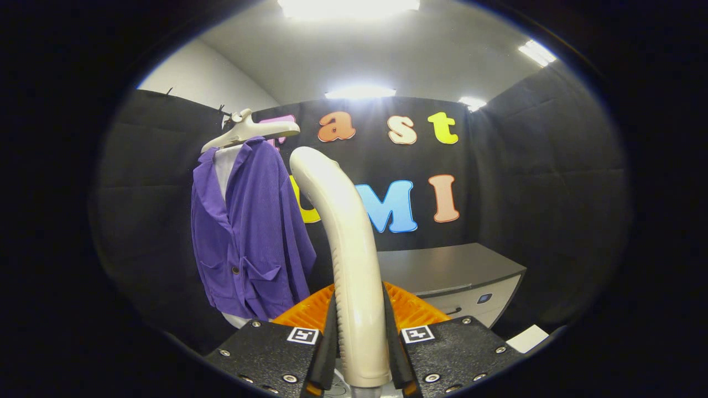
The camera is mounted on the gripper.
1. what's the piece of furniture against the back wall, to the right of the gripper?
a grey and white drawer cabinet
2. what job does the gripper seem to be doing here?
steaming a hanging jacket
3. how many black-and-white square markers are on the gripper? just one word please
two
4. Report the depth value at the purple jacket at 248,237. Use a full sentence.
The distance from the camera to the purple jacket at 248,237 is 37.3 cm.
